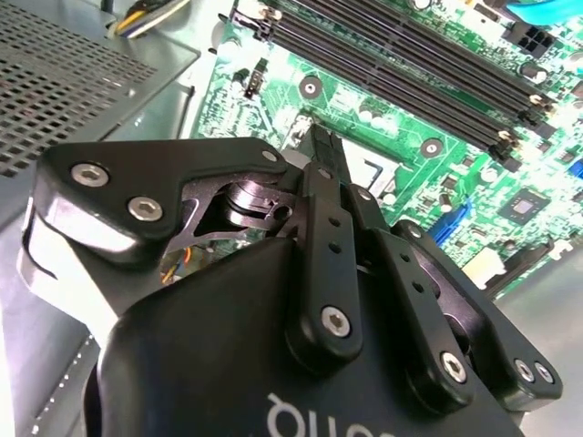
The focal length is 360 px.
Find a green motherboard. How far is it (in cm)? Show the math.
Pixel: (525, 208)
Opposite edges: (204, 102), (577, 163)
Apparent span = √((577 − 204)² + (163 − 102)²) = 378 px
Physical span ≈ 21.1 cm
Distance from the camera = focal length × physical span / apparent span = 360 × 21.1 / 378 = 20.1 cm
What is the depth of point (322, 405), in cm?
6.2
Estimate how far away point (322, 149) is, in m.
0.15
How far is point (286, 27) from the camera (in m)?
0.17
